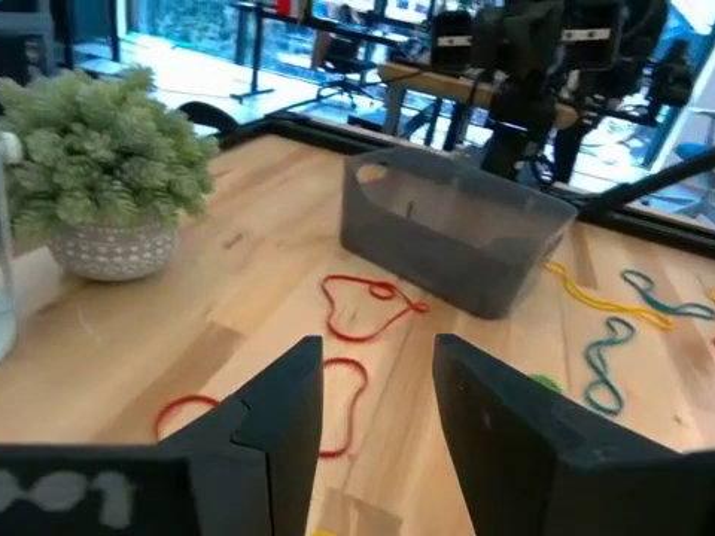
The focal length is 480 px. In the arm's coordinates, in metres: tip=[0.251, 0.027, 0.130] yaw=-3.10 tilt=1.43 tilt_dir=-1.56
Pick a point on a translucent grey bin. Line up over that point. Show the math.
Translucent grey bin: pixel (480, 253)
Spot straight below the gripper: below the picture
Offset right in the picture ≈ 0.119 m
Offset up in the picture ≈ 0.262 m
Picture right, in the arm's axes = (cos(yaw), sin(yaw)) = (cos(-3.10), sin(-3.10)) = (-0.999, -0.042)
Picture up, in the arm's axes = (-sin(yaw), cos(yaw)) = (0.042, -0.999)
Move = offset right × picture right + offset up × picture up = 0.119 × (-0.999, -0.042) + 0.262 × (0.042, -0.999) = (-0.108, -0.267) m
Goal = tip + move = (0.251, 0.027) + (-0.108, -0.267) = (0.143, -0.240) m
Distance to move = √((-0.108)² + (-0.267)²) = 0.288 m
Lined up before moving (within 0.02 m)? 0.288 ≥ 0.02, so no
